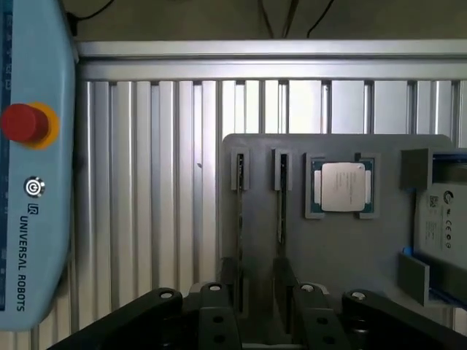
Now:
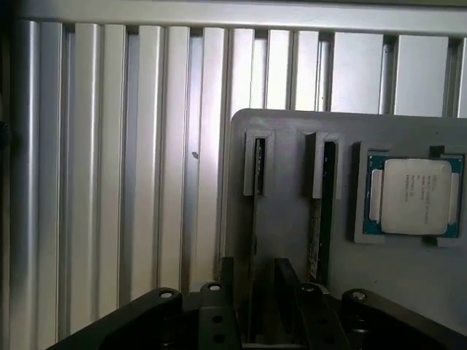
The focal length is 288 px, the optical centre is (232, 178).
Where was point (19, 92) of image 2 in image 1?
[81, 128]
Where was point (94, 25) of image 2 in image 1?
[129, 82]
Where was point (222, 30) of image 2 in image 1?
[214, 82]
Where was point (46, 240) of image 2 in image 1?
[101, 227]
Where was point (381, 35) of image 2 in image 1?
[319, 81]
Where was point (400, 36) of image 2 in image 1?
[333, 81]
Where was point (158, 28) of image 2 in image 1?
[172, 82]
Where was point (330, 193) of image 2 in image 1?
[285, 186]
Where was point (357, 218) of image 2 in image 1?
[306, 202]
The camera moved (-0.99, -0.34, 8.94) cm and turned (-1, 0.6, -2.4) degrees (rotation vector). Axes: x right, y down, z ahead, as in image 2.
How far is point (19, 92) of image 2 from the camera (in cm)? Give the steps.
Match in image 1: (81, 128)
Lens distortion: small
Without the rotation = (81, 128) rotated by (1, -0.6, 2.4) degrees = (79, 116)
Shift in x = 79 - 19 = 60 px
Pixels from centre = 79 - 232 = -153 px
Depth = (focal length · move right - pixels from centre · move ahead) / shift = (288 · (-0.99) - (-153) · 8.94) / 60 = (-285.12 - (-1367.82)) / 60 = 1082.7 / 60 = 18.0 cm
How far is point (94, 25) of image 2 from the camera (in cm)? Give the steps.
Match in image 1: (129, 82)
Lens distortion: small
Without the rotation = (129, 82) rotated by (1, -0.6, 2.4) degrees = (129, 72)
Shift in y = 72 - 25 = 47 px
Pixels from centre = 72 - 178 = -106 px
Depth = (focal length · move down - pixels from centre · move ahead) / shift = (288 · (-0.34) - (-106) · 8.94) / 47 = (-97.92 - (-947.64)) / 47 = 849.72 / 47 = 18.1 cm
